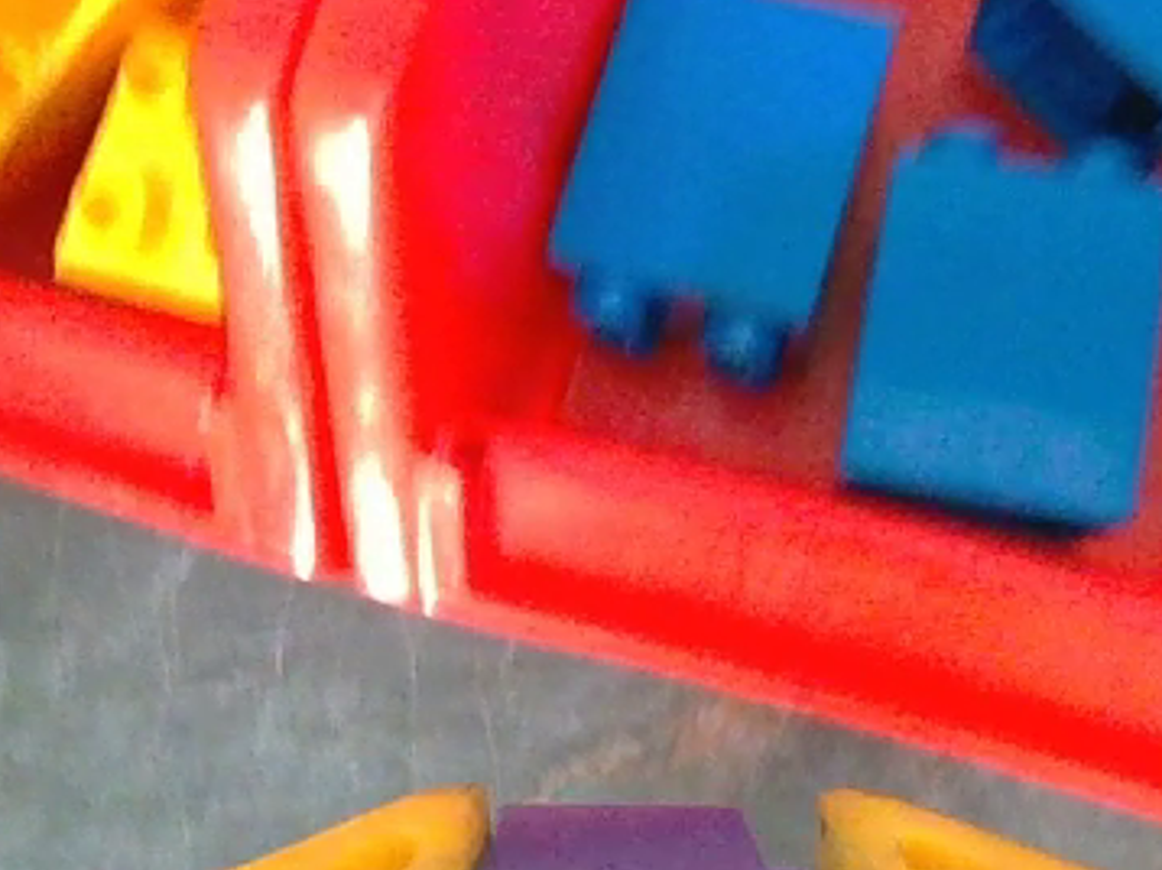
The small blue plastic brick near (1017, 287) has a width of 31mm.
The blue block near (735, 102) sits 146mm from the camera.
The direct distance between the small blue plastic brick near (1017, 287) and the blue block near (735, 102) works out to 38mm.
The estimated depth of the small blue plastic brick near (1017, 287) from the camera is 139mm.
